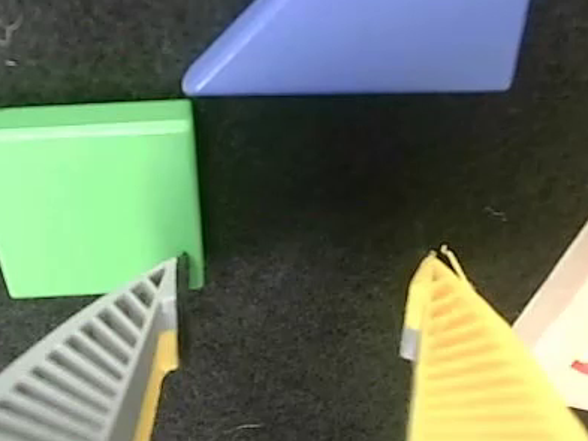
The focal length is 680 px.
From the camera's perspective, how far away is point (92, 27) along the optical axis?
0.10m

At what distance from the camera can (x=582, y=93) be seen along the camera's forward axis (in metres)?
0.11

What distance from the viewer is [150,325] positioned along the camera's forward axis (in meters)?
0.10

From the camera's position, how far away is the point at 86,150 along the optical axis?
10.1cm

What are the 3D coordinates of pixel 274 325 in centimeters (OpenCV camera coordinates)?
(-0.4, 2.1, 13.9)

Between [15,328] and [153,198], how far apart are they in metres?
0.05

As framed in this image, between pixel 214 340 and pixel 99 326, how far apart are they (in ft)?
0.14

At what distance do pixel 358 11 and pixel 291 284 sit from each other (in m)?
0.06

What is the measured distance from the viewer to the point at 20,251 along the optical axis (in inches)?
4.46

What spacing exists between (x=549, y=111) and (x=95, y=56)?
0.07 meters

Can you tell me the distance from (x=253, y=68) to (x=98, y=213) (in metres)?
0.04

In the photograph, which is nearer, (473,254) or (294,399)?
(473,254)

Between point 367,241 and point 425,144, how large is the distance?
2.2 centimetres

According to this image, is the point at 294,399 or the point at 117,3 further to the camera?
the point at 294,399

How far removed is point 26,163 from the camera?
0.10m

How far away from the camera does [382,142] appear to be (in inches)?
4.50

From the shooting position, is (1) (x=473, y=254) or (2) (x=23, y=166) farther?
(1) (x=473, y=254)

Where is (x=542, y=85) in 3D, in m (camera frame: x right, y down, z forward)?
(0.038, -0.021, 0.110)

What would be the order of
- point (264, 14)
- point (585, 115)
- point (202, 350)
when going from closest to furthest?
point (264, 14) → point (585, 115) → point (202, 350)

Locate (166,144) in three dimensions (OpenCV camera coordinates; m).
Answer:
(-0.019, -0.012, 0.102)

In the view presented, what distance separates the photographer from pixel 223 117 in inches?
4.30

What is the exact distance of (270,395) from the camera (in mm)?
152

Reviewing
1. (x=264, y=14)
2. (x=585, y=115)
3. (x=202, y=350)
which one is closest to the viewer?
(x=264, y=14)
